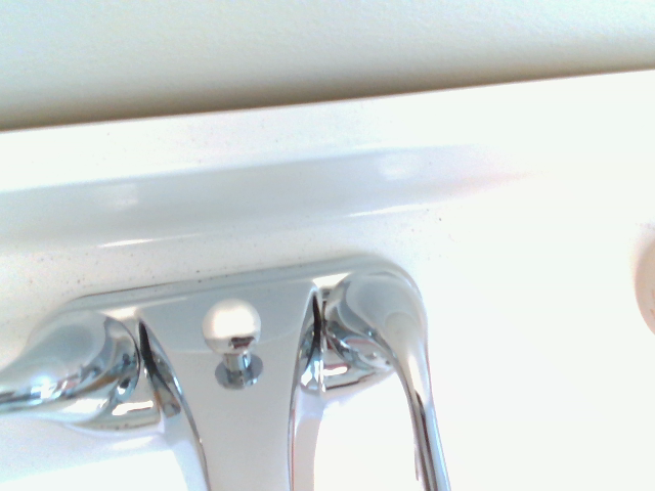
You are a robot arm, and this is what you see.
### Distance of the spot at x=474, y=243 relative to the spot at x=582, y=213? In m, please.
about 0.046m

### Let me know the depth of the spot at x=606, y=234. In m, please.
about 0.243m

### Distance from camera to the spot at x=465, y=236: does it exceed 0.12m? (yes/no)
yes

### need distance the spot at x=117, y=116 to the spot at x=465, y=236
In m, please.
about 0.133m

### For this image, determine the depth of the spot at x=582, y=213. In m, please.
about 0.241m

### Compute the norm of the vector from the spot at x=568, y=267 to the spot at x=561, y=283. In m, please.
about 0.007m

### How far off is the spot at x=561, y=283 from whoever took this picture? In m, please.
about 0.239m

### Find the depth of the spot at x=568, y=267. In m, please.
about 0.240m

